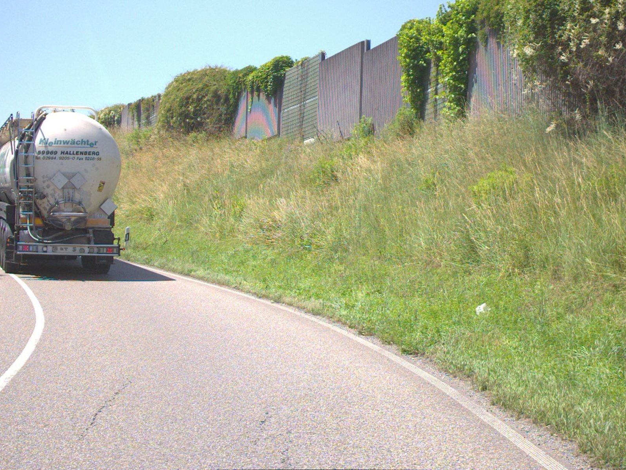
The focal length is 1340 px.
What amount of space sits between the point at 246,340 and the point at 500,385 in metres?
5.27

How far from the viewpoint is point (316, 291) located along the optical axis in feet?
77.9

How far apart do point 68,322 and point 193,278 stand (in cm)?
1209

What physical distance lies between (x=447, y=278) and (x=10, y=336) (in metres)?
8.01

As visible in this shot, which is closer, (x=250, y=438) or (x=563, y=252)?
(x=250, y=438)

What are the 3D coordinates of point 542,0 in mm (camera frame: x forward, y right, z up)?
(23943, 4100, 4151)

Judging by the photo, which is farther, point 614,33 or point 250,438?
point 614,33

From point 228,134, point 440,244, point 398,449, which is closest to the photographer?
point 398,449

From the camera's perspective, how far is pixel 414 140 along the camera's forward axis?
36.3 m

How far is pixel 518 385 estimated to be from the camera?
10771 millimetres

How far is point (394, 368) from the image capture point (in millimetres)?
12980

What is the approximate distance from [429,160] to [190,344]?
16.5m

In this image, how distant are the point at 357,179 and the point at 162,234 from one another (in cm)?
1534

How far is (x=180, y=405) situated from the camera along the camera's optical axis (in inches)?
410

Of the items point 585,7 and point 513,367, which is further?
point 585,7

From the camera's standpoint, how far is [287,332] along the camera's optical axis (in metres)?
17.0

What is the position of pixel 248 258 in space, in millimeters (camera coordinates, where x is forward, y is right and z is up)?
(34943, -1680, -610)

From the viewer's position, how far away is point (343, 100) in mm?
49428

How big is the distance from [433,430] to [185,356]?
5313 millimetres

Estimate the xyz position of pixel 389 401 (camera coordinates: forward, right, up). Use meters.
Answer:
(10.74, 0.62, -1.32)

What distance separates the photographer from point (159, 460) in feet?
26.5

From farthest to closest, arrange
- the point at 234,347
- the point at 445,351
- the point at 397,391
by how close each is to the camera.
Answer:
the point at 234,347 > the point at 445,351 > the point at 397,391

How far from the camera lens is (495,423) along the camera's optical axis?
9.69 metres
